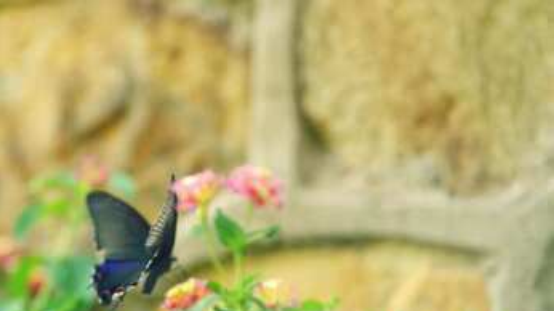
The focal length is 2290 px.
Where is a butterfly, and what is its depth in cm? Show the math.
Pixel: (130, 246)
Edge pixels: (114, 306), (173, 177)
Apparent size = √((173 - 114)² + (306 - 177)²) = 142 px
Actual size ≈ 7.6 cm
Depth = focal length × actual size / apparent size = 2290 × 7.6 / 142 = 122.6 cm
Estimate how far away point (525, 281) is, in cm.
140.4
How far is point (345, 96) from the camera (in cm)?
150.3
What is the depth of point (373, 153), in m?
1.50
